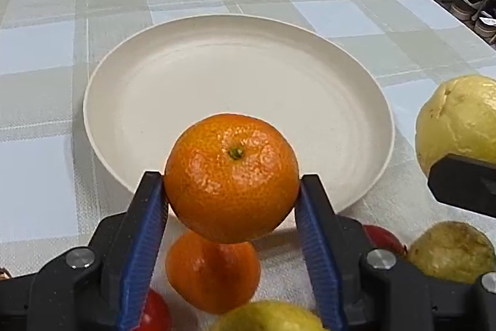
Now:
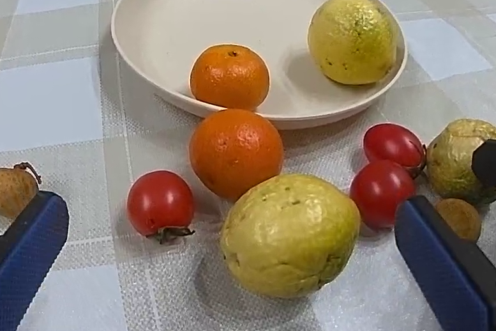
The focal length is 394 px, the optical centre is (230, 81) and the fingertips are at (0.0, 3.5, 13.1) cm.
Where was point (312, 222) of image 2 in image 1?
out of view
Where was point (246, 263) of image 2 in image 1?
out of view
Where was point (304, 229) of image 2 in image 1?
out of view
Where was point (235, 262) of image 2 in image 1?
out of view
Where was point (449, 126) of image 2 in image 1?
[431, 230]
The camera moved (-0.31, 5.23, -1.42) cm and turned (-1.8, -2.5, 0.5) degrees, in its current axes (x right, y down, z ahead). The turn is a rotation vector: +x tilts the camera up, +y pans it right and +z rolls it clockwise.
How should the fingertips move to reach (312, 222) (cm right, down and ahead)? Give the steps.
Same point in image 1: out of view, so can't triangulate
Estimated depth ≈ 14.4 cm
Right of the camera ≈ 3.2 cm
Down from the camera ≈ 5.5 cm
From the fingertips = (right, down, depth) - fingertips = (3.2, 5.5, 14.4) - (0.0, 3.5, 13.1) = (3.2, 2.0, 1.3) cm
Between the fingers? no
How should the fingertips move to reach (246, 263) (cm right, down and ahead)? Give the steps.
Same point in image 1: out of view, so can't triangulate
Estimated depth ≈ 14.4 cm
Right of the camera ≈ 0.6 cm
Down from the camera ≈ 7.2 cm
From the fingertips = (right, down, depth) - fingertips = (0.6, 7.2, 14.4) - (0.0, 3.5, 13.1) = (0.6, 3.7, 1.3) cm
Between the fingers? no
